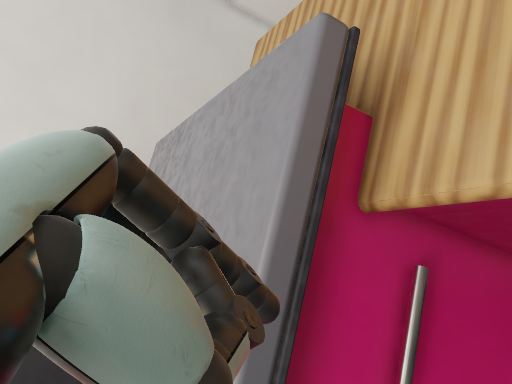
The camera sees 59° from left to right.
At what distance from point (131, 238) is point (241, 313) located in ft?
0.153

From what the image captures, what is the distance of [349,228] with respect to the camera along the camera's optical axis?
725 millimetres

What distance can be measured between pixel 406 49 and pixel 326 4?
414 mm

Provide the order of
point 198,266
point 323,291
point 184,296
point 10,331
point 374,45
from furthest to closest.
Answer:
1. point 374,45
2. point 323,291
3. point 198,266
4. point 184,296
5. point 10,331

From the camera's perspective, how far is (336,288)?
70.1 cm

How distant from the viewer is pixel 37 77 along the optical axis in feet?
5.279

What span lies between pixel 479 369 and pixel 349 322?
31.1 cm

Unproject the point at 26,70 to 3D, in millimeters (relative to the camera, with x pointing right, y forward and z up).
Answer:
(-808, 1595, 428)

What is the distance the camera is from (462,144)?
0.583m

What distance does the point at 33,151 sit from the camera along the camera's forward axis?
0.288ft

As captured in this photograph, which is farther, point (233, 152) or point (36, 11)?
point (36, 11)

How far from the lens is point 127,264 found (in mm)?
77

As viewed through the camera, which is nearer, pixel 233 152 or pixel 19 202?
pixel 19 202

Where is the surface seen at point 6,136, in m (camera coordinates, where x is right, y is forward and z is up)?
(-0.850, 1.544, 0.189)

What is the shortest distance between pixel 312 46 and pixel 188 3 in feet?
4.707

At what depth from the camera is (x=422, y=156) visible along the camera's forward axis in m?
0.639

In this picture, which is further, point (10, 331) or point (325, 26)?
point (325, 26)

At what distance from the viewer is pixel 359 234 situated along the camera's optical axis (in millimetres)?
733

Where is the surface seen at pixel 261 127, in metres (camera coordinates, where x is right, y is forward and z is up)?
(0.009, 0.716, 0.102)

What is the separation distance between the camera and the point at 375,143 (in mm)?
745

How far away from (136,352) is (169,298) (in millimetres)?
10

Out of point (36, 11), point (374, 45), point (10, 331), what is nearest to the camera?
point (10, 331)
